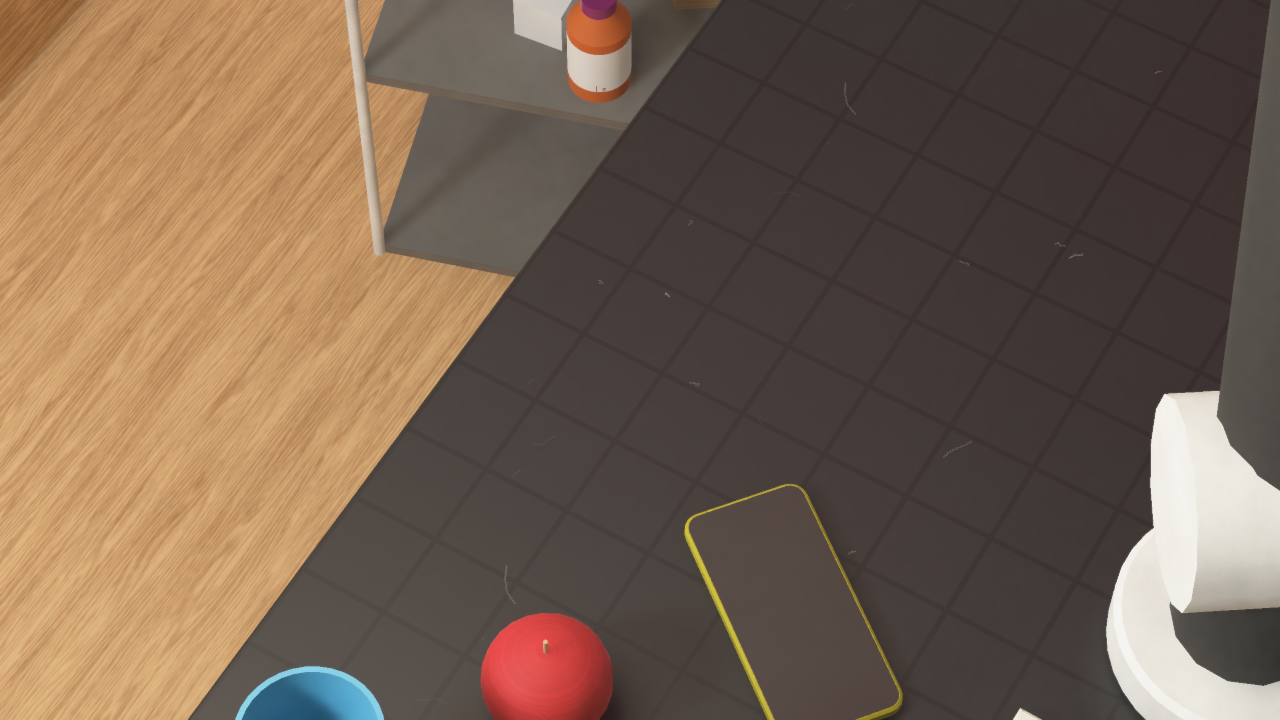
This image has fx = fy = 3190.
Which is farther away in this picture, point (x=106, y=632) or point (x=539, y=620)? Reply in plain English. When point (x=106, y=632) and point (x=539, y=620) are compared by camera distance, the farther is point (x=106, y=632).
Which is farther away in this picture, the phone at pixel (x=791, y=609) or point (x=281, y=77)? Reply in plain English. When the phone at pixel (x=791, y=609) and point (x=281, y=77) are compared by camera distance, the farther is point (x=281, y=77).
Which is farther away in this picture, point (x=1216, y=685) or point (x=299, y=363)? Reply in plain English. When point (x=1216, y=685) and point (x=299, y=363) are compared by camera distance, the farther is point (x=299, y=363).
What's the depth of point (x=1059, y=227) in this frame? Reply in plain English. The camera is separated from point (x=1059, y=227) by 1.85 m.
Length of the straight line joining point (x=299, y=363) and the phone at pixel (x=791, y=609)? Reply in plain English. In the real scene, point (x=299, y=363) and the phone at pixel (x=791, y=609) are separated by 1.24 m, point to point.
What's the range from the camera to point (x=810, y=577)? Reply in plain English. The distance from the camera to point (x=810, y=577) is 1.72 m.
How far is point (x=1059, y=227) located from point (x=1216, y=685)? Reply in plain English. The segment joining point (x=1059, y=227) and point (x=1216, y=685) has a length of 0.32 m.
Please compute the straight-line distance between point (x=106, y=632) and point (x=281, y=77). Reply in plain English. A straight line from point (x=106, y=632) to point (x=281, y=77) would be 0.61 m long.
